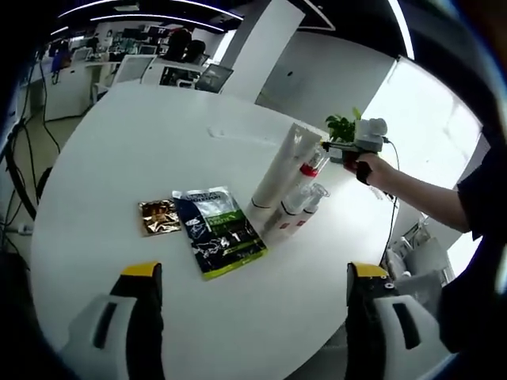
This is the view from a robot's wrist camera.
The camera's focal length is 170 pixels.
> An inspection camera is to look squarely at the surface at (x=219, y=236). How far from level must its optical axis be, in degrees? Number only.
88
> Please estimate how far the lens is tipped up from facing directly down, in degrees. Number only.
53
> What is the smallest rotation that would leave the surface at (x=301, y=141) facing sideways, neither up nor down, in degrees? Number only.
9
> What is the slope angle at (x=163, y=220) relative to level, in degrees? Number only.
1
